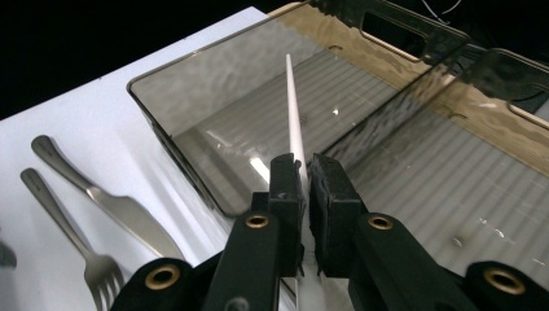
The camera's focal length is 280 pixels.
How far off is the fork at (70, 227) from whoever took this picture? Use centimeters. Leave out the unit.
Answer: 23.9
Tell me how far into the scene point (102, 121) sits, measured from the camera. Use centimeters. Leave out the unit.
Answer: 31.1
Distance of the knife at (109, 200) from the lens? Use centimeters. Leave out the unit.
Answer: 25.1
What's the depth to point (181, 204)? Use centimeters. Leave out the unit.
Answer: 24.8
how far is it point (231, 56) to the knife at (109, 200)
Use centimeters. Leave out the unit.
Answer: 17.6
